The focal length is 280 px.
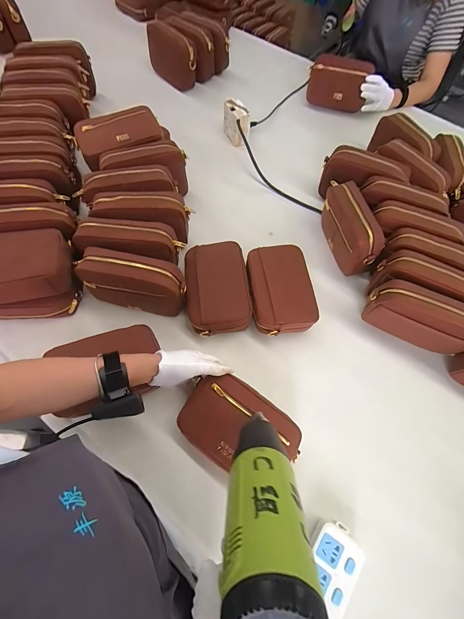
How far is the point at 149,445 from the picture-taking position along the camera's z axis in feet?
1.553

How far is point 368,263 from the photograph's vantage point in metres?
0.580

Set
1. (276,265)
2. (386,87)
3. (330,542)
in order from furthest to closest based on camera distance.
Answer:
1. (386,87)
2. (276,265)
3. (330,542)

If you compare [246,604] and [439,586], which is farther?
[439,586]

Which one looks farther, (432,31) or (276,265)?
(432,31)

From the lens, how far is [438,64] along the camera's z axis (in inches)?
39.04

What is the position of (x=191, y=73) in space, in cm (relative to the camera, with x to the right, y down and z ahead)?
(-13.6, -78.9, 96.4)

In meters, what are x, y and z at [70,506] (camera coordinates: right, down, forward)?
(-0.119, 0.146, 0.197)

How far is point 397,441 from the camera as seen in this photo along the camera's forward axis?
0.512 metres

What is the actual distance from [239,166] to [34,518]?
81.6 cm

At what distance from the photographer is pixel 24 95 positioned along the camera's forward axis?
68.4cm

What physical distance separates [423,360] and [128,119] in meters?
0.840

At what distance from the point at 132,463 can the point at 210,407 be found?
16.8cm

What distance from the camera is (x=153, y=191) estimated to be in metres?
0.578

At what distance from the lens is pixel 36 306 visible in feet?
1.713

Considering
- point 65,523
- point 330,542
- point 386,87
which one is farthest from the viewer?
point 386,87

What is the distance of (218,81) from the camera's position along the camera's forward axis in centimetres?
95.1

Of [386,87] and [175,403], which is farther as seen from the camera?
[386,87]

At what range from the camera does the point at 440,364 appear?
0.556 metres

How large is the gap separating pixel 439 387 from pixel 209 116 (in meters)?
0.970

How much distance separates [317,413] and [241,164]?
66.5 centimetres

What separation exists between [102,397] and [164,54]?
109.0 cm

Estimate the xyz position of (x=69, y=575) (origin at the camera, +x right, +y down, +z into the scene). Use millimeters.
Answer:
(-104, 171, 169)
